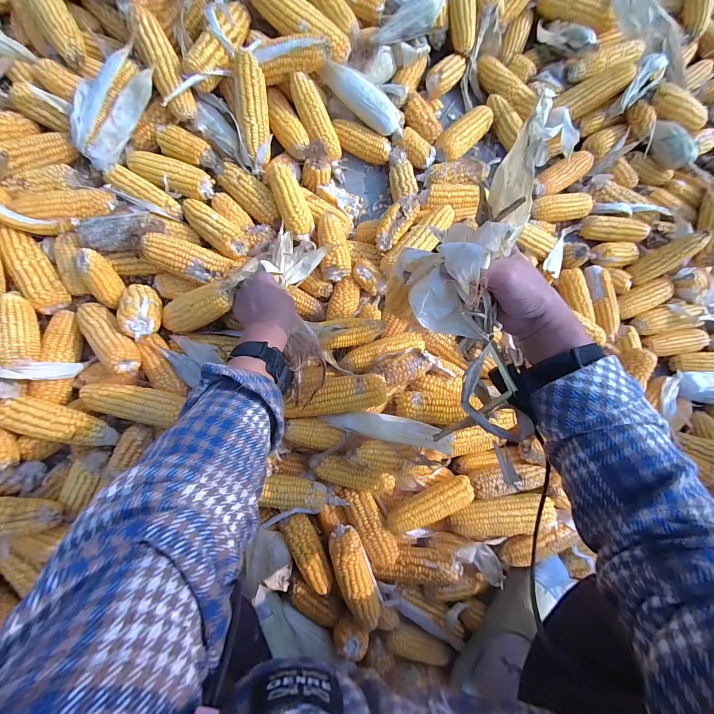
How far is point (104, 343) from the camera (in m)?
0.475
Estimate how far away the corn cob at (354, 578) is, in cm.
49.1
